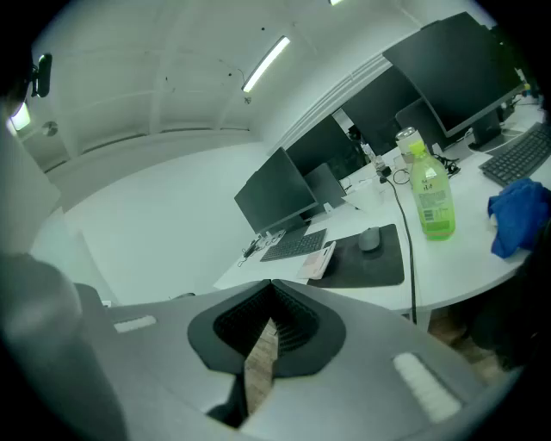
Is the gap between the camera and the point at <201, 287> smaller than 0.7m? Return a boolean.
false
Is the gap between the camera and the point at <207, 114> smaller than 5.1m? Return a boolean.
true
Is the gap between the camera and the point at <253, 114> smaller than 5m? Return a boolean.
true
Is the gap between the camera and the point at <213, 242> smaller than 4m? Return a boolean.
true
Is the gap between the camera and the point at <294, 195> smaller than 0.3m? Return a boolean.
false
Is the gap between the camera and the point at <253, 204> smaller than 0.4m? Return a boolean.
false
